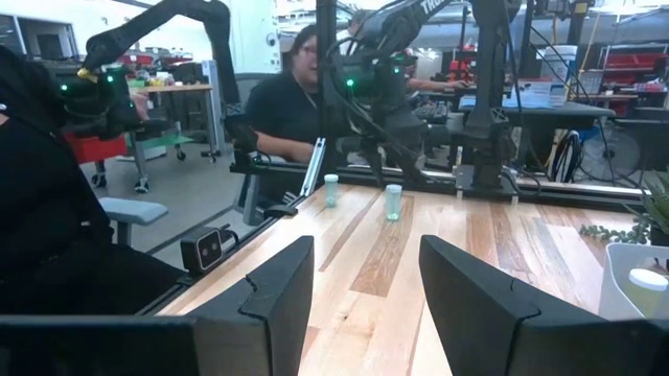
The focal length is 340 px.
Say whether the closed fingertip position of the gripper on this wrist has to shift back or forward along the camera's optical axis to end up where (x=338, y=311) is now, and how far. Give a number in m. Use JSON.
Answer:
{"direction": "forward", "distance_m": 0.259}

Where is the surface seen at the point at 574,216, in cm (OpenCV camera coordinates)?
(43.4, 4.9, 61.1)

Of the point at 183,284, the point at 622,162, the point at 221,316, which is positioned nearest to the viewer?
the point at 221,316

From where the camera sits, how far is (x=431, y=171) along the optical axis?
77.3cm

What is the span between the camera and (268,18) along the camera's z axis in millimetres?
3478

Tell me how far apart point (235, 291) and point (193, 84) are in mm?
3940

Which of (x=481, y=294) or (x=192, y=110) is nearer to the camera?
(x=481, y=294)

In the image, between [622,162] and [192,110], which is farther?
[192,110]

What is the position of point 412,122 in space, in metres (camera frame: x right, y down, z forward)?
(0.118, -0.103, 0.521)

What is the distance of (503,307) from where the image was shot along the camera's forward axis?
2.48 inches

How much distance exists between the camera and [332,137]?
78.5 cm

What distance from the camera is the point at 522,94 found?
3.837 feet

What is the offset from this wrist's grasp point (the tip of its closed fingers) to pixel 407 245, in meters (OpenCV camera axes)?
(0.097, 0.065, 0.400)

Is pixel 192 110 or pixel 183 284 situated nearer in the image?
pixel 183 284

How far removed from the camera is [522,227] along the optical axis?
0.575 metres

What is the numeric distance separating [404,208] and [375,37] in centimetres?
30.9

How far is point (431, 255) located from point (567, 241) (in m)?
0.542

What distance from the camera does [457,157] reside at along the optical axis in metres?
0.729

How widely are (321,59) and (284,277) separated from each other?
0.713m

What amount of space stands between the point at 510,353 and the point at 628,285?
372 mm

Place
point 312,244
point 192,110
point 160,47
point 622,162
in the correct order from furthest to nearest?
point 160,47
point 192,110
point 622,162
point 312,244

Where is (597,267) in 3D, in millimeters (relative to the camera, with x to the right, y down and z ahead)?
(350, 104, 449)

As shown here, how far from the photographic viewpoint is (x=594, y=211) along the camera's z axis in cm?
63.0

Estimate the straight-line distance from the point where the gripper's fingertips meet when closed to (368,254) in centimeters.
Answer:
38.4

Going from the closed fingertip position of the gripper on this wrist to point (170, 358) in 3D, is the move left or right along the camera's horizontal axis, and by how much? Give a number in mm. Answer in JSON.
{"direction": "left", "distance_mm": 28}

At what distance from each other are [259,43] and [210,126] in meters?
1.004

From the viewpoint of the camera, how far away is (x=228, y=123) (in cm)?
82.2
